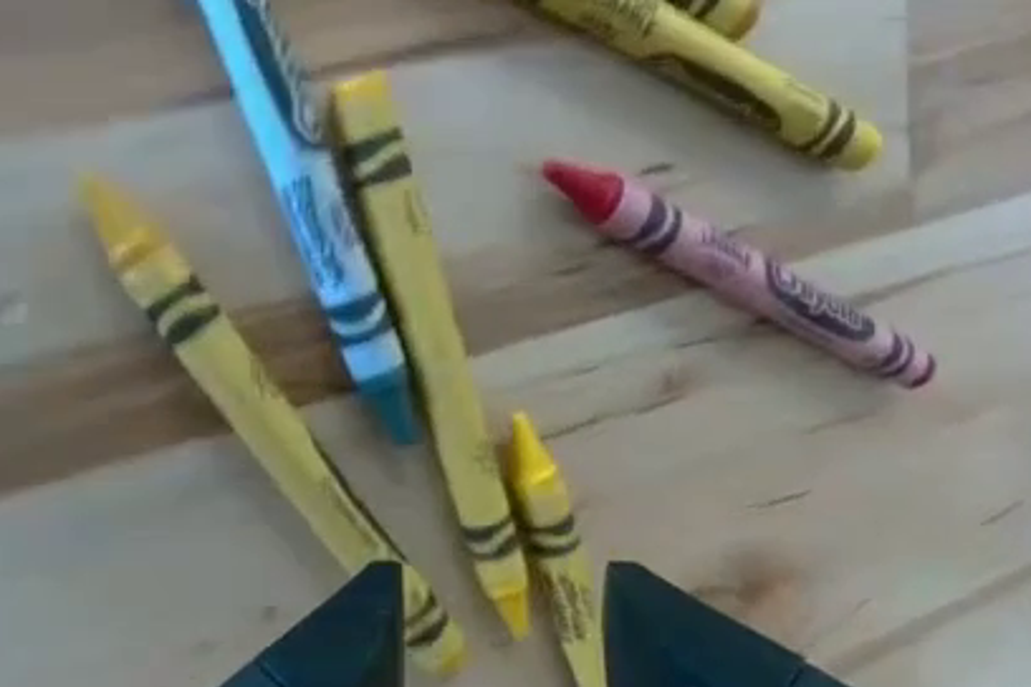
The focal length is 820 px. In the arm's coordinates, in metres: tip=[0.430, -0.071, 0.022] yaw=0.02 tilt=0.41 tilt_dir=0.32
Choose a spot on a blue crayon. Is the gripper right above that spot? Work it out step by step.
Blue crayon: at (301, 203)
Going straight down, the gripper lands at: (429, 539)
Offset right in the picture ≈ -0.021 m
Offset up in the picture ≈ 0.052 m
Picture right, in the arm's axes = (cos(yaw), sin(yaw)) = (cos(0.02), sin(0.02)) = (1.000, 0.020)
Picture up, in the arm's axes = (-sin(yaw), cos(yaw)) = (-0.020, 1.000)
Move = offset right * picture right + offset up * picture up = -0.021 * (1.000, 0.020) + 0.052 * (-0.020, 1.000) = (-0.022, 0.052) m
Target = tip + move = (0.430, -0.071) + (-0.022, 0.052) = (0.408, -0.019) m
Distance to move = sqrt((-0.022)^2 + 0.052^2) = 0.056 m
Lined up (within 0.02 m)? 0.056 >= 0.02, so no
